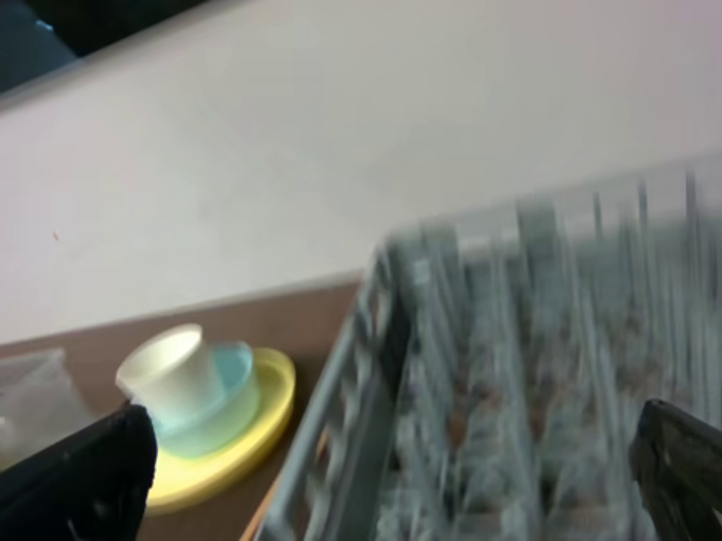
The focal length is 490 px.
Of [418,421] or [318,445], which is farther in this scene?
[418,421]

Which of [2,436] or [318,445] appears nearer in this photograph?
[318,445]

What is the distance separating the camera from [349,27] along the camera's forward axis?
549mm

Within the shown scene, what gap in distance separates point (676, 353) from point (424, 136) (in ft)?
1.21

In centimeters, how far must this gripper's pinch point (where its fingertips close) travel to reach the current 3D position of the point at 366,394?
25.3

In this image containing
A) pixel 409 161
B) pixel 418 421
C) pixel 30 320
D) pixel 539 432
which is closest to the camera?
pixel 539 432

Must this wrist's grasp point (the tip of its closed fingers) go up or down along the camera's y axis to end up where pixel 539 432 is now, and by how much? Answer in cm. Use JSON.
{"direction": "down", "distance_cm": 7.4}

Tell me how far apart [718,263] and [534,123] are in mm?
259

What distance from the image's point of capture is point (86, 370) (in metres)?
0.70

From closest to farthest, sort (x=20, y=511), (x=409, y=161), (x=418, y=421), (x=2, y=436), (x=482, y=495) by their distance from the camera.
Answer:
(x=20, y=511)
(x=482, y=495)
(x=418, y=421)
(x=2, y=436)
(x=409, y=161)

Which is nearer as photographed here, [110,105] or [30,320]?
[110,105]

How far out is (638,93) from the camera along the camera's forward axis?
0.51 m

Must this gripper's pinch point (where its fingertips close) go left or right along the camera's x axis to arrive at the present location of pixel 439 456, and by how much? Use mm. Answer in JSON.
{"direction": "right", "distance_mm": 48}

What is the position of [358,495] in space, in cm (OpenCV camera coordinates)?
(-0.1, 13.5, 29.3)

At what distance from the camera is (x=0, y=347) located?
93.1cm

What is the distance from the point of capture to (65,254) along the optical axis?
804 mm

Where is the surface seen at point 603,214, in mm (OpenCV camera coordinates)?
(219, -51, 428)

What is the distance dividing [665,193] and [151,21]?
608 mm

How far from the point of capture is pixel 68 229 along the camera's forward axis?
778 millimetres

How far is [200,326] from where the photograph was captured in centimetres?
71.0

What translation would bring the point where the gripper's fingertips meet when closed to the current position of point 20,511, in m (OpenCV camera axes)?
(-0.048, -0.003, -0.030)

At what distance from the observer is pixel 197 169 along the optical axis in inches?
26.49

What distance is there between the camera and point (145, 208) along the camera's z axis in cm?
72.3

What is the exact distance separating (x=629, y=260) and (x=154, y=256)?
64.9 centimetres

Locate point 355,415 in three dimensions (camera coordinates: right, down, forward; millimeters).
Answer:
(-3, 95, 319)

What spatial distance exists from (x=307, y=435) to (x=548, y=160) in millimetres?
444

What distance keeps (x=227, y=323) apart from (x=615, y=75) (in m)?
0.57
